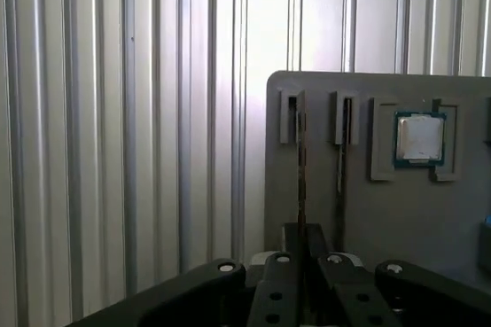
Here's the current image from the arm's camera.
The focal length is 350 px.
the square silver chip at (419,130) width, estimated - 32 millimetres
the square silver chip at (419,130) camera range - 237 millimetres
